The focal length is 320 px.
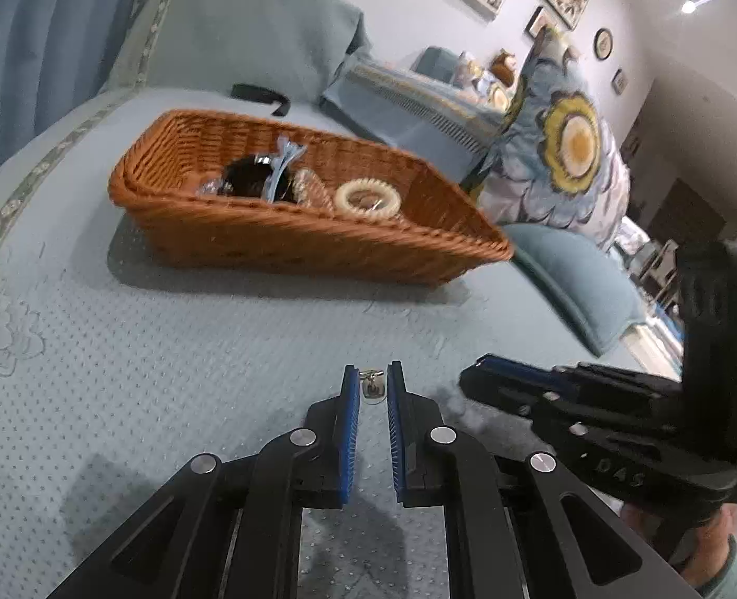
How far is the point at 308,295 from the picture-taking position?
0.207 m

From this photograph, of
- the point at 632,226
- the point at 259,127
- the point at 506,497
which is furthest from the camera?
the point at 632,226

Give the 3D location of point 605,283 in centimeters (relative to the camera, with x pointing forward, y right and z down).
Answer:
(41.1, 37.5, -2.4)

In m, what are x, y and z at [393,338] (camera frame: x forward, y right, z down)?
(0.207, 0.016, 0.025)

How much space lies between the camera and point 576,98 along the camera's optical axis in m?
0.367

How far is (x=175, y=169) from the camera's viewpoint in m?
0.220

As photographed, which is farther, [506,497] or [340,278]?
[340,278]

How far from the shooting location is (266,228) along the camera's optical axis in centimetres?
15.0

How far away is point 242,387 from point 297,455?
0.081 metres

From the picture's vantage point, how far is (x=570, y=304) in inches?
15.51

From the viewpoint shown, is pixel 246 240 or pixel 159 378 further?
pixel 246 240

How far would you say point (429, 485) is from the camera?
0.218ft

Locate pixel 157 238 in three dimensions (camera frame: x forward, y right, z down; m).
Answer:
(0.152, -0.120, -0.034)

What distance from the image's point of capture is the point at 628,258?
1.699 meters

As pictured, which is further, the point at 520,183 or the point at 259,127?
the point at 520,183

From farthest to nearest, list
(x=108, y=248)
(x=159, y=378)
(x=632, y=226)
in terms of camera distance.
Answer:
(x=632, y=226) → (x=108, y=248) → (x=159, y=378)

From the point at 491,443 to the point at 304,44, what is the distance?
1.170 m

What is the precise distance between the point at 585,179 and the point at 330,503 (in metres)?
0.608

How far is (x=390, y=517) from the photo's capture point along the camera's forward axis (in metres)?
0.118

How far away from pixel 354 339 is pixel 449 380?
6.5cm

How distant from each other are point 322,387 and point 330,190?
0.227m

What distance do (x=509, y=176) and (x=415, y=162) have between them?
19.4 cm

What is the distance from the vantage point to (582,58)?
138.3 cm
